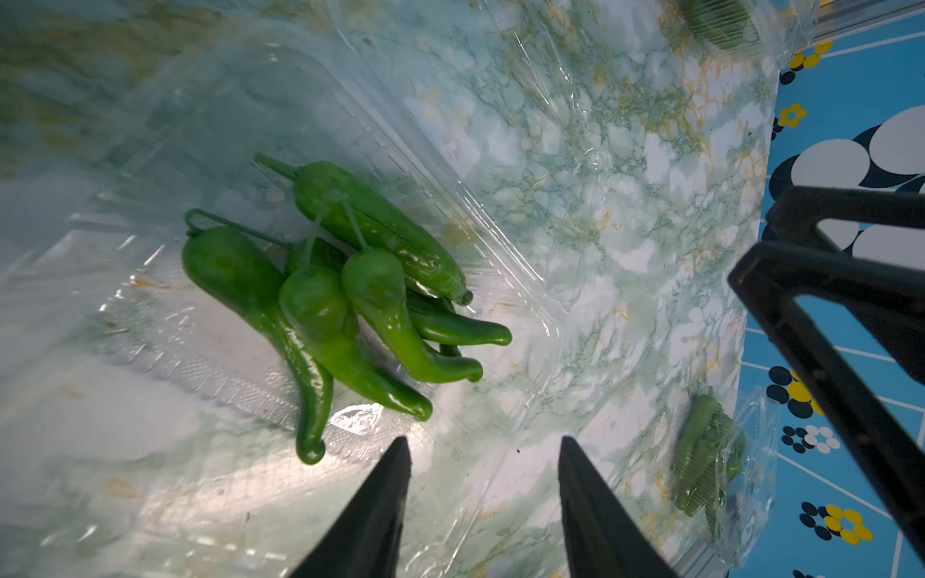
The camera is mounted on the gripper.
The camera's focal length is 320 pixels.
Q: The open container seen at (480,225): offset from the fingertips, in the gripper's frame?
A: 0.2 centimetres right; 2.3 centimetres up; 12.8 centimetres forward
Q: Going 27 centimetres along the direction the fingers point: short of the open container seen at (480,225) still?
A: nope
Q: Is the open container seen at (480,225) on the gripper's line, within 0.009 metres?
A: nope
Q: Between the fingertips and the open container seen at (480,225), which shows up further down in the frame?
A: the fingertips
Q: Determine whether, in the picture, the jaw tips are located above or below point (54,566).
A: above
